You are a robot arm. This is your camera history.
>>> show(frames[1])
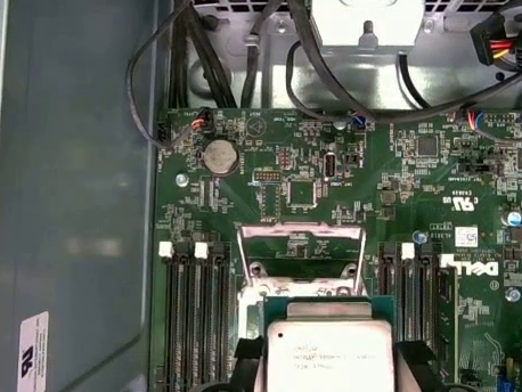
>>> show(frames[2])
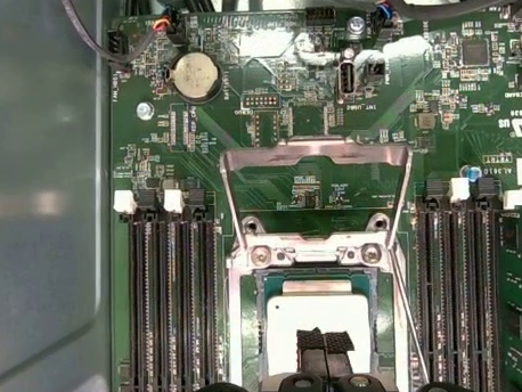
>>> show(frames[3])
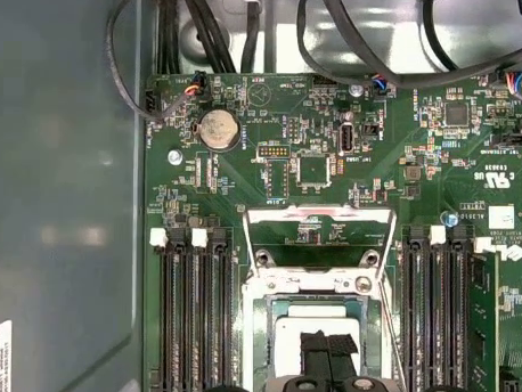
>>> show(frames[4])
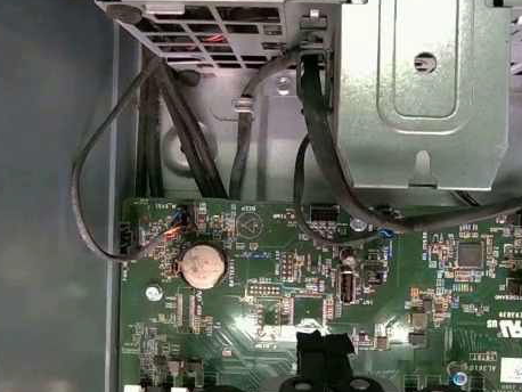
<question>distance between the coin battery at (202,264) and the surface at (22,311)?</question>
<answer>A string stretched from the coin battery at (202,264) to the surface at (22,311) would measure 7.6 cm.</answer>
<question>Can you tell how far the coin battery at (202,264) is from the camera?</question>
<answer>The distance from the camera to the coin battery at (202,264) is 20.8 cm.</answer>
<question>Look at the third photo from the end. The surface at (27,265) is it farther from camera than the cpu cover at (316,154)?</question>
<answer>no</answer>
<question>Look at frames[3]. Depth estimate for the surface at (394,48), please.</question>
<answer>The surface at (394,48) appears at a camera distance of 23.9 cm.</answer>
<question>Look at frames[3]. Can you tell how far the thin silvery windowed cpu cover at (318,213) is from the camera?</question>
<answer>The thin silvery windowed cpu cover at (318,213) appears at a camera distance of 22.8 cm.</answer>
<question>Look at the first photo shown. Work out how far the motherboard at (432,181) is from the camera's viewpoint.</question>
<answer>The camera is separated from the motherboard at (432,181) by 25.8 cm.</answer>
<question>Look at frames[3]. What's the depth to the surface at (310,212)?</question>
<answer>The camera's distance to the surface at (310,212) comes out to 22.9 cm.</answer>
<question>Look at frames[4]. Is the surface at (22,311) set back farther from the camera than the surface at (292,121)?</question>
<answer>no</answer>
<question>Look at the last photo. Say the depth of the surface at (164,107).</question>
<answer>The image puts the surface at (164,107) at a depth of 22.9 cm.</answer>
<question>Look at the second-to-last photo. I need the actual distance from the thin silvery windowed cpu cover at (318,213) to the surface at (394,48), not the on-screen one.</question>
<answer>The actual distance between the thin silvery windowed cpu cover at (318,213) and the surface at (394,48) is close to 10.1 cm.</answer>
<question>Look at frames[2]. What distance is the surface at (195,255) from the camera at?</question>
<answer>The surface at (195,255) appears at a camera distance of 19.9 cm.</answer>
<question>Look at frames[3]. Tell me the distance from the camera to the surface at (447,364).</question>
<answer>Relative to the camera, the surface at (447,364) sits at a depth of 22.4 cm.</answer>
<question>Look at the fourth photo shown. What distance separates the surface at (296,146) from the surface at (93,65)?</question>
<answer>A string stretched from the surface at (296,146) to the surface at (93,65) would measure 9.8 cm.</answer>
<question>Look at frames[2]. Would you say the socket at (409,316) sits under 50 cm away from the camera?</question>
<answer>yes</answer>
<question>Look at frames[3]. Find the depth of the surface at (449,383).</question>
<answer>Relative to the camera, the surface at (449,383) sits at a depth of 22.4 cm.</answer>
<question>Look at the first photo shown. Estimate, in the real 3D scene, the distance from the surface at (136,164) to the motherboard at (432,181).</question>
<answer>The actual distance between the surface at (136,164) and the motherboard at (432,181) is close to 17.0 cm.</answer>
